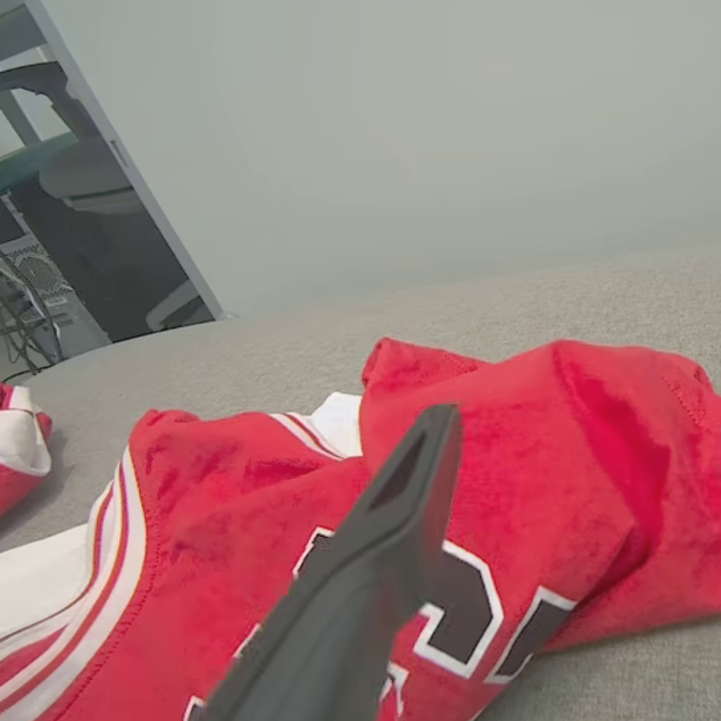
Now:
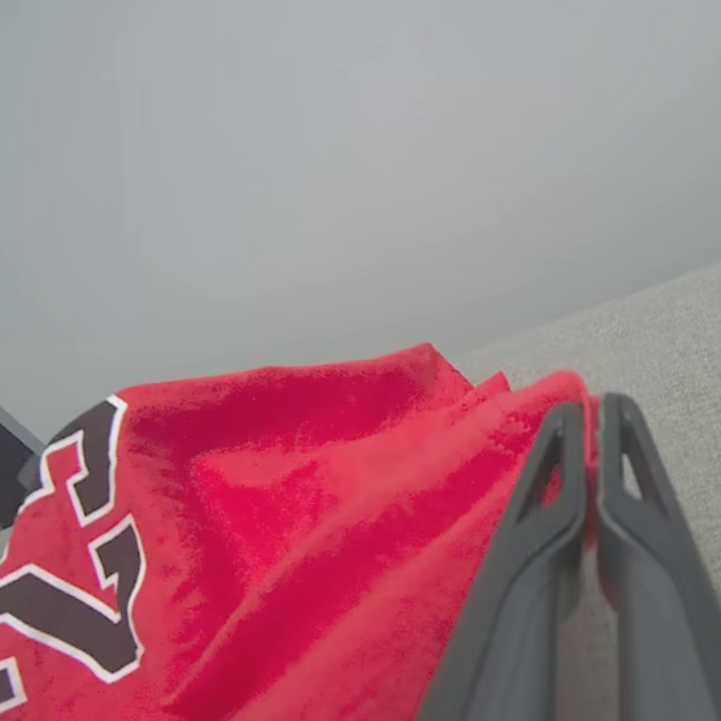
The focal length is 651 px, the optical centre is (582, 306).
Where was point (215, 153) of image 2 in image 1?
[416, 64]
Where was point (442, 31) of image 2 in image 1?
[628, 0]
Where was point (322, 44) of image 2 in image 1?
out of view
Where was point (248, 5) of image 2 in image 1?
out of view
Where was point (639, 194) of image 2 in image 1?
out of view
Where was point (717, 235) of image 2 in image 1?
out of view
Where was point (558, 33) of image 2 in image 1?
out of view
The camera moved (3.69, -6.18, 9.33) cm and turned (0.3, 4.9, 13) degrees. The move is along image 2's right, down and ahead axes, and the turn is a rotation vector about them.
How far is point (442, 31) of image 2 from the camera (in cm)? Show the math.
Match in image 1: (628, 0)
Lens distortion: small
With the camera's turn undone = (628, 0) rotated by (-0.3, -4.9, -13) degrees = (503, 7)
Parallax in x = 503 - 442 = 61 px
Pixels from centre = 503 - 582 = -79 px
Depth = (focal length · move right - pixels from centre · move ahead) / parallax = (651 · 3.69 - (-79) · 9.33) / 61 = (2402.19 - (-737.07)) / 61 = 3139.26 / 61 = 51.5 cm
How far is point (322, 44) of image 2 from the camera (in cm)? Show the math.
Match in image 1: out of view, so can't triangulate
Estimated depth ≈ 50.5 cm
